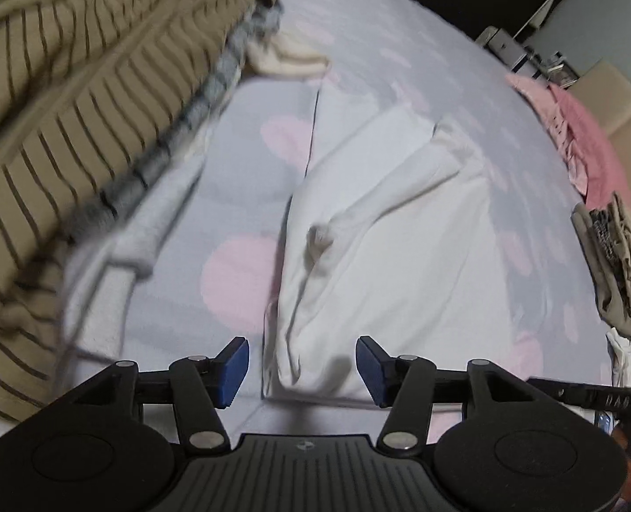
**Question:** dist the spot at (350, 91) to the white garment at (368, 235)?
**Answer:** 23.7 centimetres

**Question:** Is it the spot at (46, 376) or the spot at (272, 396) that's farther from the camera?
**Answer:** The spot at (272, 396)

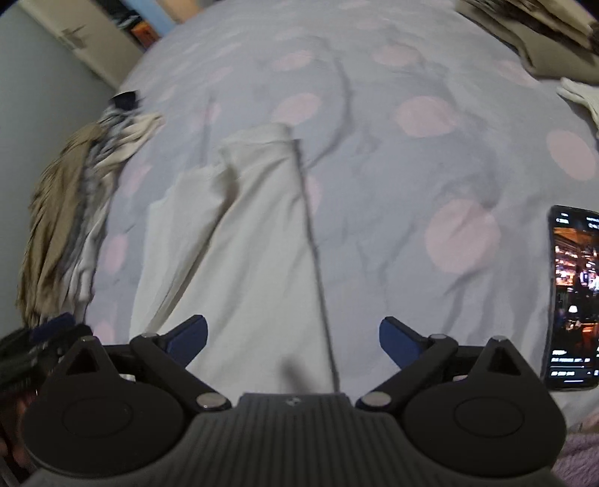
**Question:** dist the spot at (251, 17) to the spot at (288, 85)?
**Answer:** 51.8 centimetres

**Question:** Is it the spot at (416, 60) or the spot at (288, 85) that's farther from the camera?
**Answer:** The spot at (288, 85)

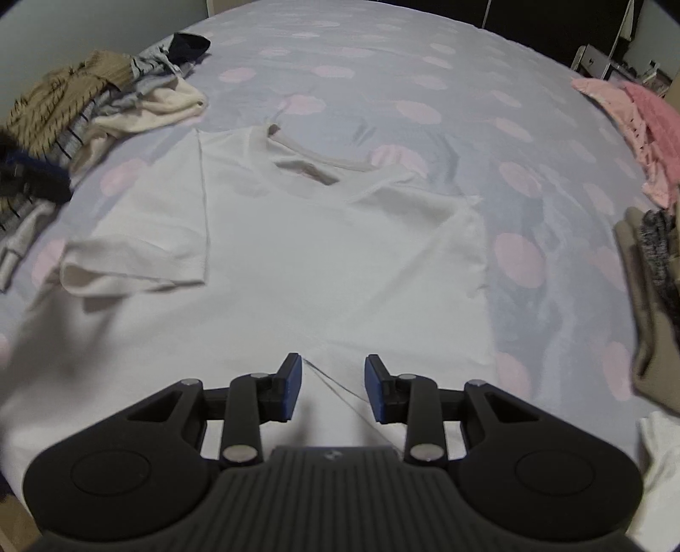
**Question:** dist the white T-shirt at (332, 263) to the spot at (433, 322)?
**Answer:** 9.9 centimetres

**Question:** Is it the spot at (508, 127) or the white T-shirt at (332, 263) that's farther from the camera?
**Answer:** The spot at (508, 127)

